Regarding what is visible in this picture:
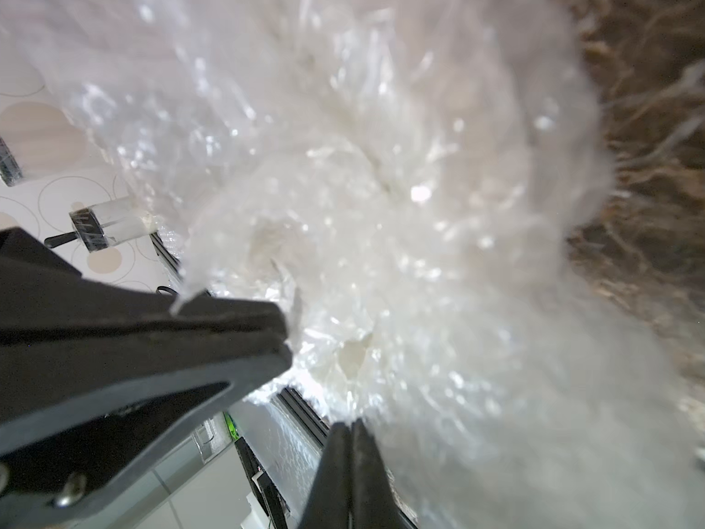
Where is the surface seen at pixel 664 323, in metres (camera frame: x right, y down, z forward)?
(0.087, 0.015, 0.086)

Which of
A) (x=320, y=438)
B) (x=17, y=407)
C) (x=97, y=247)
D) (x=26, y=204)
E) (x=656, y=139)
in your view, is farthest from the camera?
(x=26, y=204)

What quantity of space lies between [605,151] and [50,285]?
139mm

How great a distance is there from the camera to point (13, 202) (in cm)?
49.5

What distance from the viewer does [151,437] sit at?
3.30 inches

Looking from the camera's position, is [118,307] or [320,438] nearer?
[118,307]

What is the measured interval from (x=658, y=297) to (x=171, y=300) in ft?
0.429

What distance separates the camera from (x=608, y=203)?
8.5 cm

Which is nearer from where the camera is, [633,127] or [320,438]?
[633,127]

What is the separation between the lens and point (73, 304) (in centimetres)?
6.7

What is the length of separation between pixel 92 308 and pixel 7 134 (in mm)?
539

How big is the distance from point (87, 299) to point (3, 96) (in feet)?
2.095

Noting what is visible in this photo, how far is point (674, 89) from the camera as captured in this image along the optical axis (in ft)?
0.226

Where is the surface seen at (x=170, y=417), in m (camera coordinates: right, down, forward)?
(-0.050, 0.039, 0.084)

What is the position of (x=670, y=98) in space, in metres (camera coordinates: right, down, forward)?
(0.072, -0.035, 0.070)

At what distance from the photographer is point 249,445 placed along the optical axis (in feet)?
2.616

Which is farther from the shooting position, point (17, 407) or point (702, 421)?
point (702, 421)

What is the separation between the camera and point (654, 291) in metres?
0.085

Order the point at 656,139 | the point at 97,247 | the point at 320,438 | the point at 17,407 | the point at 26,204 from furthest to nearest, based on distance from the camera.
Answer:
the point at 26,204
the point at 97,247
the point at 320,438
the point at 656,139
the point at 17,407

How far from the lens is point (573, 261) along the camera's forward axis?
0.314ft

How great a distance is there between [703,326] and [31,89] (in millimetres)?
747

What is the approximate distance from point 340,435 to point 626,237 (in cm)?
9.3

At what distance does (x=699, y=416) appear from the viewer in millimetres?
89
